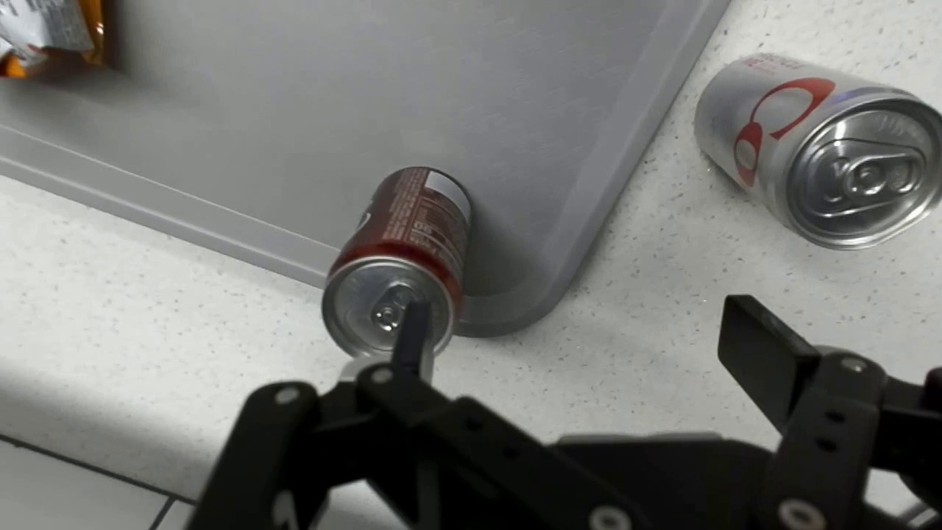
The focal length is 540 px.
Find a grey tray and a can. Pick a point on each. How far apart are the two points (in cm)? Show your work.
Grey tray: at (230, 140), depth ≈ 29.3 cm
Can: at (822, 137), depth ≈ 17.9 cm
Offset in the image plane ≈ 25.0 cm
Depth offset = 29.3 − 17.9 = 11.4 cm
Distance = √(offset in the image plane² + depth offset²) = √(25.0² + 11.4²) = 27.5 cm
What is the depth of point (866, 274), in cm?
31.4
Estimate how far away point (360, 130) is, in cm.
28.7
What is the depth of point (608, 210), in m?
0.285
